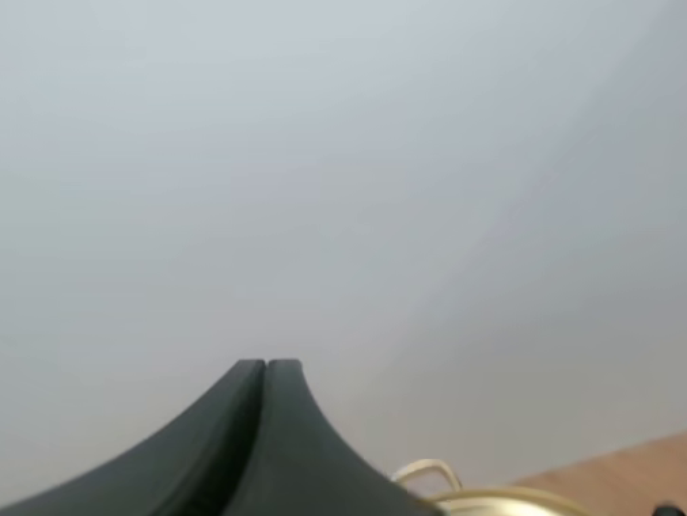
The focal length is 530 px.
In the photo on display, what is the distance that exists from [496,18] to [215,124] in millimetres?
260

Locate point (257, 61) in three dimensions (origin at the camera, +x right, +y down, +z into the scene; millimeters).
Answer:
(-73, -166, 446)

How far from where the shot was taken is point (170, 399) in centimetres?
47.4

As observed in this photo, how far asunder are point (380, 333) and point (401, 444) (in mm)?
108

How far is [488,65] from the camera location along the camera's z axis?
465 mm

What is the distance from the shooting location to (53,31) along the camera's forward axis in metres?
0.43

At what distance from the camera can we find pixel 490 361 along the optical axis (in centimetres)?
49.3

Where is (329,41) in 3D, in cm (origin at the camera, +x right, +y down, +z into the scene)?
(-1.2, -18.4, 44.9)

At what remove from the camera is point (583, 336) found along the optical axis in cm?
49.7

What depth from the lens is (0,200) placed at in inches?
17.38

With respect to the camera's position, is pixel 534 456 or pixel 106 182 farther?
pixel 534 456

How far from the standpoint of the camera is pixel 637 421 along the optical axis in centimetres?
50.6

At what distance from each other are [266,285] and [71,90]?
233mm

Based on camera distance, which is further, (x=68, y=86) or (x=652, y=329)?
(x=652, y=329)

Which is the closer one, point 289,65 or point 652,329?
point 289,65

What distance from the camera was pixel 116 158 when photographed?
0.45 metres

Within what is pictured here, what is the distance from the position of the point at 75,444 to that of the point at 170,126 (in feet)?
0.98

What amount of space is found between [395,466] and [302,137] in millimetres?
314

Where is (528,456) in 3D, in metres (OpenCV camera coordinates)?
(0.176, 0.189, 0.502)

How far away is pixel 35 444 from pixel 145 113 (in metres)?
0.32

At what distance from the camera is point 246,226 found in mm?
463
